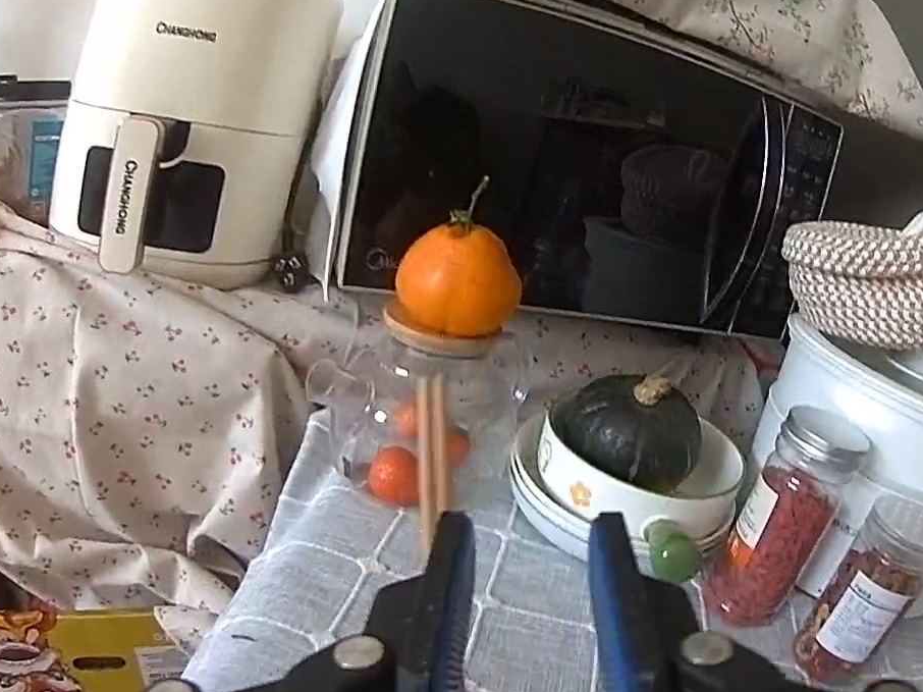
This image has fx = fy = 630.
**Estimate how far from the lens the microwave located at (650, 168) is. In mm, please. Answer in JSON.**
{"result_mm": 508}

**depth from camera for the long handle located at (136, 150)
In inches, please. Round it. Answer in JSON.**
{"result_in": 14}

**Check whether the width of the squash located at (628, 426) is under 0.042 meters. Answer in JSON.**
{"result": false}

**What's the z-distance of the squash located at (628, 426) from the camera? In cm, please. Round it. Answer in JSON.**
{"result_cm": 41}

